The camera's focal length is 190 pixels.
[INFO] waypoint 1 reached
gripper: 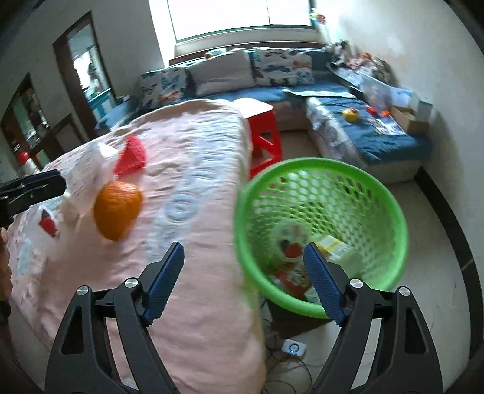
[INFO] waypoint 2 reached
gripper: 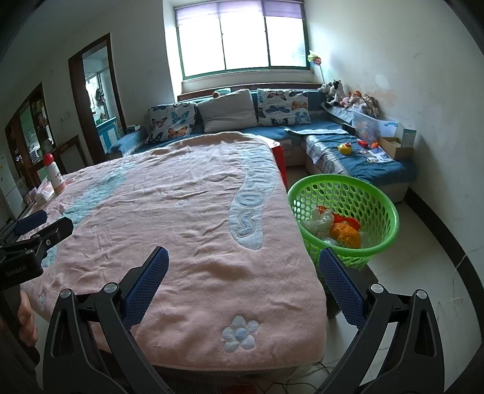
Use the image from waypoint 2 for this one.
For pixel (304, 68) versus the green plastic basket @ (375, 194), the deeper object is pixel (304, 68).
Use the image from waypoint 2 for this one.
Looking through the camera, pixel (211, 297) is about 8.2 inches away.
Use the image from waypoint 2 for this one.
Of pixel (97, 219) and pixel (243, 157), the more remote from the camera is pixel (243, 157).
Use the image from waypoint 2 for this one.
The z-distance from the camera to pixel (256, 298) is 8.0 inches.
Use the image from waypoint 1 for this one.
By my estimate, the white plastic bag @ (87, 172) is 9.5 inches from the camera.
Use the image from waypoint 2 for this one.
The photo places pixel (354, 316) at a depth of 2.4 inches.
